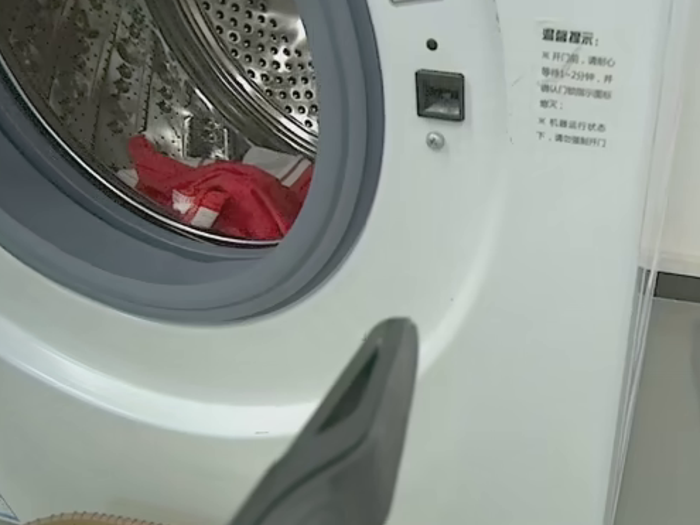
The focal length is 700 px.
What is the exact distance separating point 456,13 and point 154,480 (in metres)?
0.437

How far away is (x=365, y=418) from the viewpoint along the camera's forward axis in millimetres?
89

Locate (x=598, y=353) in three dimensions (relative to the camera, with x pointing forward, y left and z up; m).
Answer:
(0.337, -0.124, -0.045)

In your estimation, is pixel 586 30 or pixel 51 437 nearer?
pixel 586 30

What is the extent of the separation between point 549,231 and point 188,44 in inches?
24.88

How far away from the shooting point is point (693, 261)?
2.979 feet

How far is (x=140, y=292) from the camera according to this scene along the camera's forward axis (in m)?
0.499

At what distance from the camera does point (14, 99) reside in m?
0.579

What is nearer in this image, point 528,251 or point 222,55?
point 528,251

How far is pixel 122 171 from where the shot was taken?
0.699 meters

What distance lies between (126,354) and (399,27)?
32.8 centimetres

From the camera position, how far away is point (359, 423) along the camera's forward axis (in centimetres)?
8.9

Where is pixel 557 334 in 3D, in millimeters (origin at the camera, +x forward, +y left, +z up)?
(342, -103, -36)

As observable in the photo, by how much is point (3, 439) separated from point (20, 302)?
0.502ft

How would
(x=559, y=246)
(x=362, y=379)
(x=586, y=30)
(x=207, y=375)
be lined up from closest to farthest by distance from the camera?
(x=362, y=379), (x=586, y=30), (x=559, y=246), (x=207, y=375)

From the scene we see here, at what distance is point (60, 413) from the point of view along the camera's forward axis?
0.585 m

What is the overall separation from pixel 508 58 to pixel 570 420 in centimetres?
20.0

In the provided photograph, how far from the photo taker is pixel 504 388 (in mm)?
377

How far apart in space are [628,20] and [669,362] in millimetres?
697

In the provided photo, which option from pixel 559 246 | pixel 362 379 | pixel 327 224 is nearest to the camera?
pixel 362 379

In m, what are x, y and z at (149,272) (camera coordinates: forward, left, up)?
(0.510, 0.127, -0.007)

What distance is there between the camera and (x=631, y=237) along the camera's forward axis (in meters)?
0.297

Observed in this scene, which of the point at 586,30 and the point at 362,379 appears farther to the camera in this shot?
the point at 586,30
